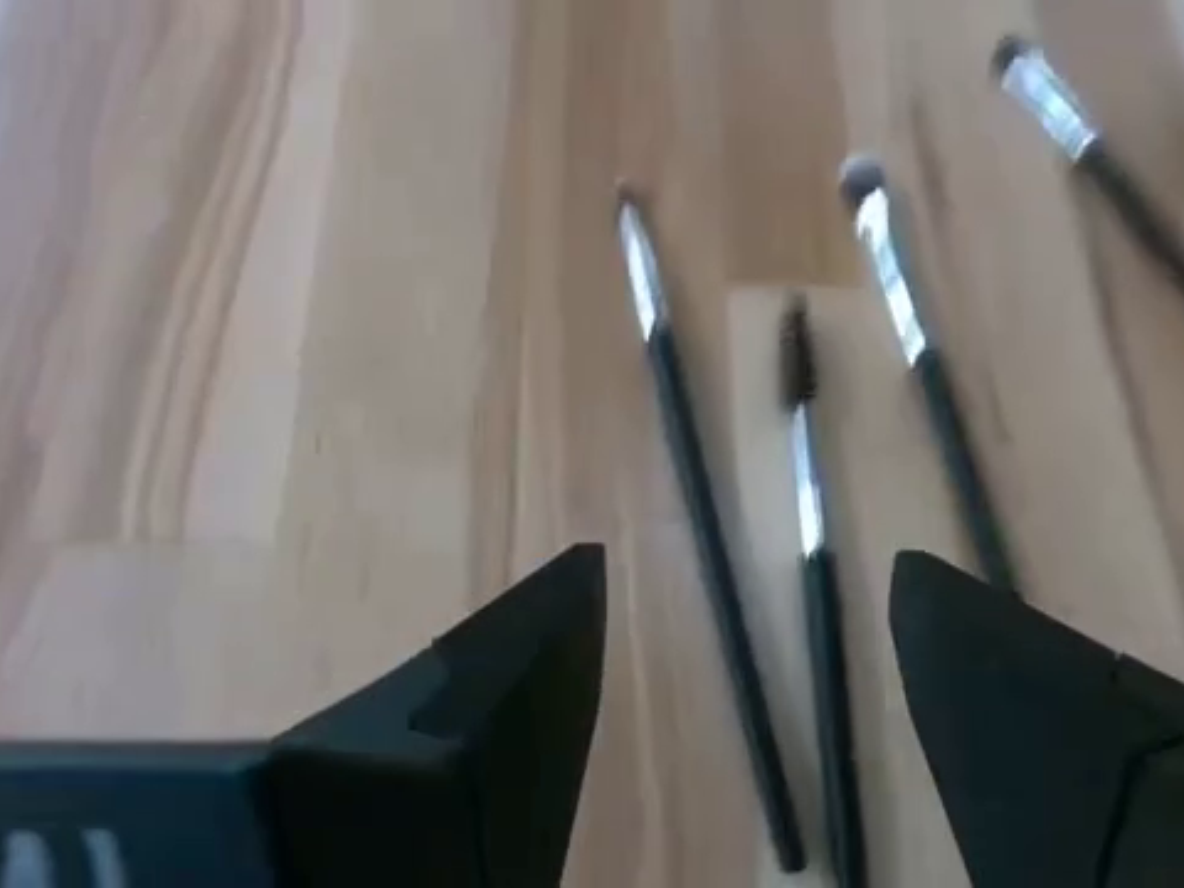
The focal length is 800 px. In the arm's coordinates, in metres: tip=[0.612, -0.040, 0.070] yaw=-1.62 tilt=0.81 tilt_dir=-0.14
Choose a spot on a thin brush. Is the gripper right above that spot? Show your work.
Thin brush: at (701, 521)
Where the gripper would land: (727, 656)
Offset right in the picture ≈ -0.005 m
Offset up in the picture ≈ 0.026 m
Picture right, in the arm's axes = (cos(yaw), sin(yaw)) = (cos(-1.62), sin(-1.62)) = (-0.049, -0.999)
Picture up, in the arm's axes = (-sin(yaw), cos(yaw)) = (0.999, -0.049)
Move = offset right × picture right + offset up × picture up = -0.005 × (-0.049, -0.999) + 0.026 × (0.999, -0.049) = (0.026, 0.004) m
New position = tip + move = (0.612, -0.040) + (0.026, 0.004) = (0.638, -0.036) m
Length of the move = √(0.026² + 0.004²) = 0.026 m
Lined up (within 0.02 m)? 0.026 ≥ 0.02, so no
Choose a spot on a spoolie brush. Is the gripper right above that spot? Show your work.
Spoolie brush: at (812, 568)
Where the gripper would land: (727, 656)
Offset right in the picture ≈ 0.017 m
Offset up in the picture ≈ 0.017 m
Picture right, in the arm's axes = (cos(yaw), sin(yaw)) = (cos(-1.62), sin(-1.62)) = (-0.049, -0.999)
Picture up, in the arm's axes = (-sin(yaw), cos(yaw)) = (0.999, -0.049)
Move = offset right × picture right + offset up × picture up = 0.017 × (-0.049, -0.999) + 0.017 × (0.999, -0.049) = (0.016, -0.018) m
New position = tip + move = (0.612, -0.040) + (0.016, -0.018) = (0.628, -0.058) m
Length of the move = √(0.016² + (-0.018)²) = 0.024 m
Lined up (within 0.02 m)? 0.024 ≥ 0.02, so no
